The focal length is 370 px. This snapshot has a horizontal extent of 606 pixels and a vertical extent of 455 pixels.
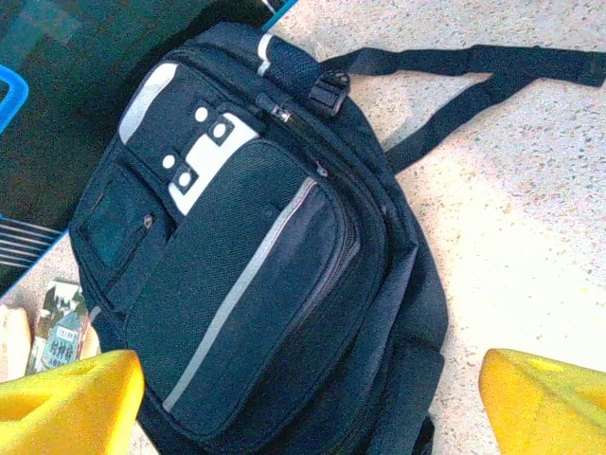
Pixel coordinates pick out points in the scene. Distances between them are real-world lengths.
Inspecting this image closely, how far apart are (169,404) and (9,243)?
0.49m

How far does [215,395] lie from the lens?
0.932ft

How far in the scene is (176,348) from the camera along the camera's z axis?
12.29 inches

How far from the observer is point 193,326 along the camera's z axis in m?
0.31

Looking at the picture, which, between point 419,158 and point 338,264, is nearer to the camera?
point 338,264

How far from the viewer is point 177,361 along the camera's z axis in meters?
0.31

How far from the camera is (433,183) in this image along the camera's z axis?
0.969ft

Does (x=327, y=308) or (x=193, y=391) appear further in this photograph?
(x=193, y=391)

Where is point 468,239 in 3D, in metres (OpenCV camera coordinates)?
(0.120, 0.006, 0.271)

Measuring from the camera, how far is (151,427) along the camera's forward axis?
0.33 m

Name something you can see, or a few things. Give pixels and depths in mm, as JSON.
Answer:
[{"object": "bag", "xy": [256, 275], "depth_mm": 281}]

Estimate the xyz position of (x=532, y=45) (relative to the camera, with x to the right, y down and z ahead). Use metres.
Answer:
(0.175, -0.142, 0.280)

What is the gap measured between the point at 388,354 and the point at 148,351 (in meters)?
0.21

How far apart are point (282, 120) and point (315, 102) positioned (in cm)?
3.2

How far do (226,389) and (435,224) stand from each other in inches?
8.00

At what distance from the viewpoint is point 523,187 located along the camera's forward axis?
260 millimetres

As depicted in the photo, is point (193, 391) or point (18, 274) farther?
point (18, 274)

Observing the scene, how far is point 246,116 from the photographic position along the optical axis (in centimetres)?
34.4
